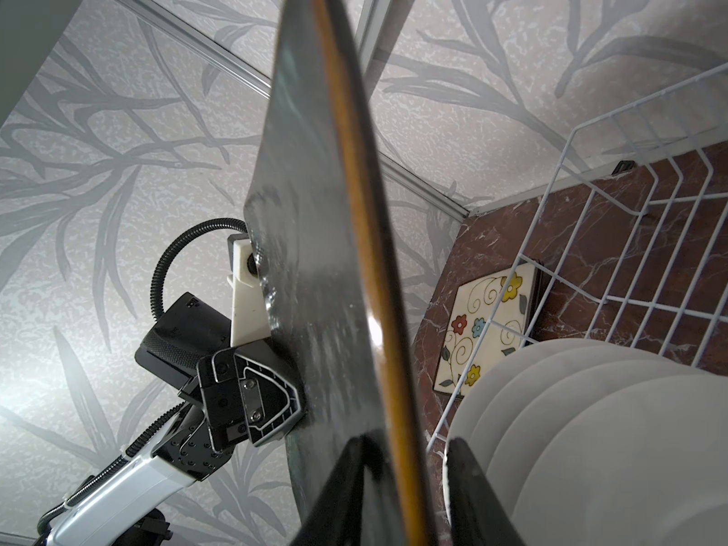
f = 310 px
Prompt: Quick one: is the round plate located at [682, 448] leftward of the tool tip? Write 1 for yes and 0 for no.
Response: 0

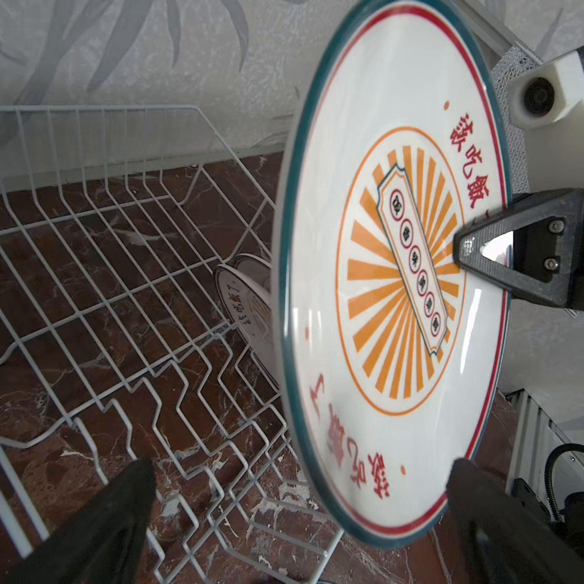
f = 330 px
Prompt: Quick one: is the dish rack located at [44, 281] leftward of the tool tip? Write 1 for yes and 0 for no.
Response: 1

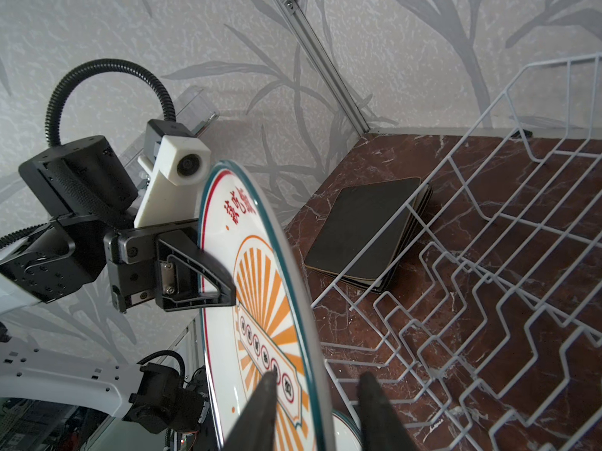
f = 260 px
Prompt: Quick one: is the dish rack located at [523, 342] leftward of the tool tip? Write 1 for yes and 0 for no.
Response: 0

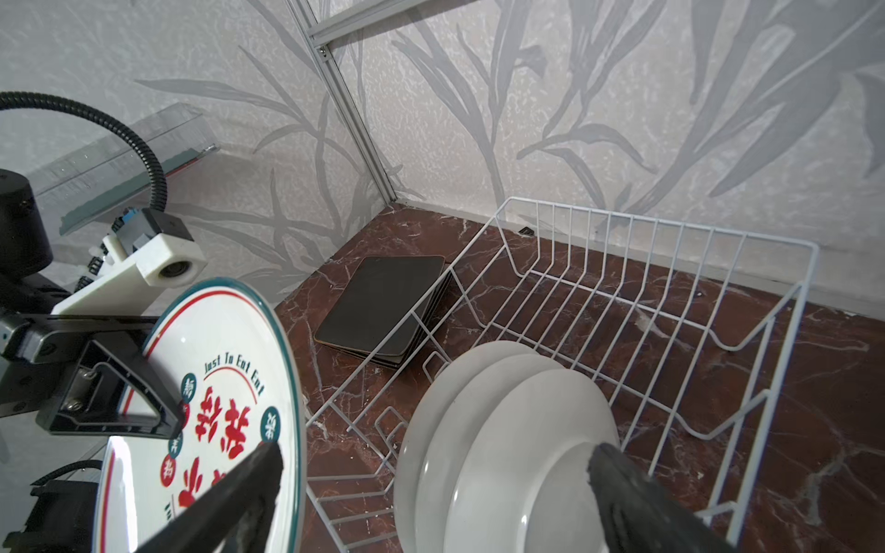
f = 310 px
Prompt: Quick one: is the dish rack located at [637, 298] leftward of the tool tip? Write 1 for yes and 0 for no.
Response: 0

